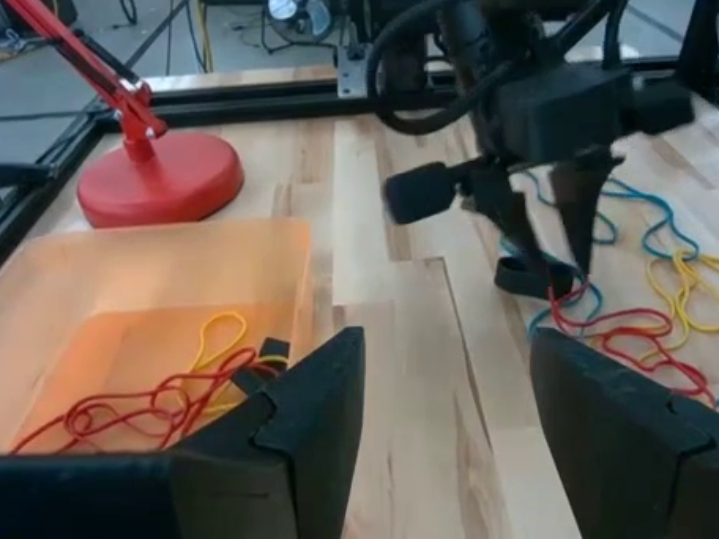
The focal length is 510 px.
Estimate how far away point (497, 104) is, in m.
0.280
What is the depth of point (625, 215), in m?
0.438
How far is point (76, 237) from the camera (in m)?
0.338
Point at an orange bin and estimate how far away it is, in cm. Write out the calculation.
Pixel: (89, 315)
Endpoints: (68, 234), (118, 392)
Size in pixels = √((118 − 68)² + (392 − 234)²) = 166 px
Actual size ≈ 11.2 cm
Depth = focal length × actual size / size in pixels = 510 × 11.2 / 166 = 34.4 cm
